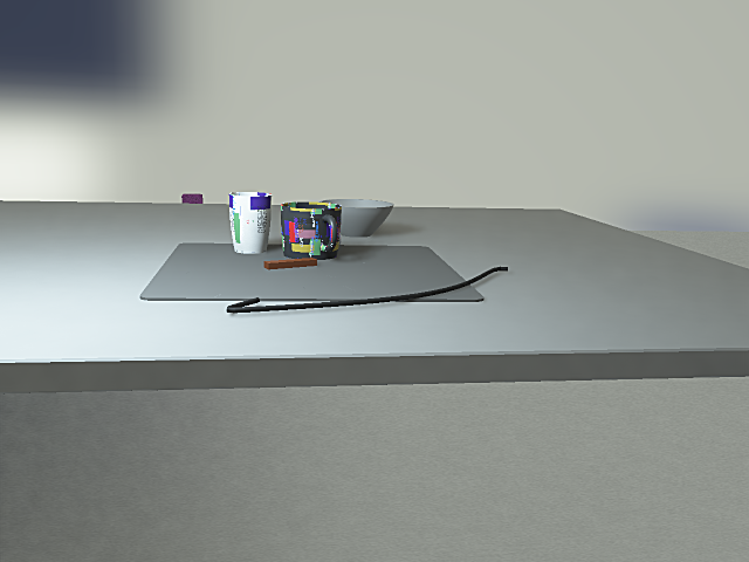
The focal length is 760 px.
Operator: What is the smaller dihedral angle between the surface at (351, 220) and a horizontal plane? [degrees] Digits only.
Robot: 55
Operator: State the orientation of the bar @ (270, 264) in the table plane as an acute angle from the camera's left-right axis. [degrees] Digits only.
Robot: 31
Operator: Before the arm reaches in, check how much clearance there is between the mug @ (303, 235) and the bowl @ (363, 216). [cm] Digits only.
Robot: 11.6
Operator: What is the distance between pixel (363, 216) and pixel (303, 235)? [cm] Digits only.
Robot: 20.8
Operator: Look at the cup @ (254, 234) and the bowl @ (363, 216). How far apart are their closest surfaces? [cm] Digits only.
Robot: 15.0
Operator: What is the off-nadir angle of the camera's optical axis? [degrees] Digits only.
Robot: 78
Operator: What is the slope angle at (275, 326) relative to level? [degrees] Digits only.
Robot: 0
